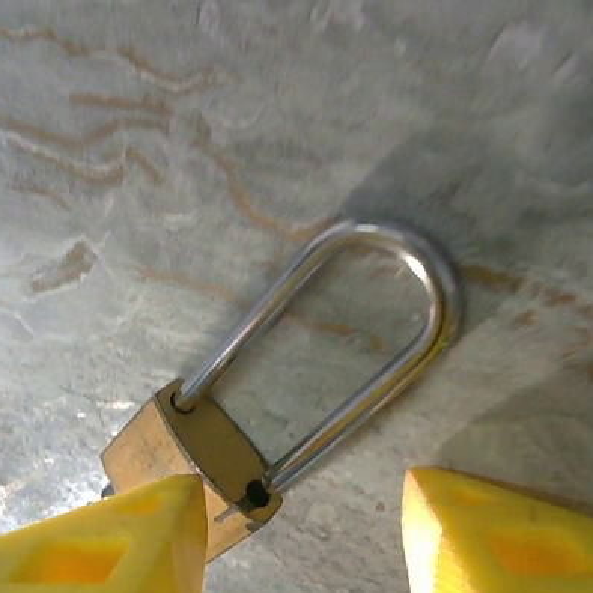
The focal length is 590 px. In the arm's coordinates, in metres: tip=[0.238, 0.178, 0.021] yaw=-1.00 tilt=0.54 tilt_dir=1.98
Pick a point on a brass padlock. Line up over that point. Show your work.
Brass padlock: pixel (185, 450)
Where the gripper would land: (334, 465)
Error right in the picture: about -0.022 m
Error up in the picture: about 0.002 m
Picture right, in the arm's axes = (cos(yaw), sin(yaw)) = (cos(-1.00), sin(-1.00)) = (0.540, -0.841)
Picture up, in the arm's axes = (-sin(yaw), cos(yaw)) = (0.841, 0.540)
Move = error right * picture right + error up * picture up = -0.022 * (0.540, -0.841) + 0.002 * (0.841, 0.540) = (-0.010, 0.020) m
Target = tip + move = (0.238, 0.178) + (-0.010, 0.020) = (0.228, 0.198) m
Length of the move = sqrt((-0.010)^2 + 0.020^2) = 0.022 m
Lined up before moving (within 0.02 m)? 0.022 >= 0.02, so no
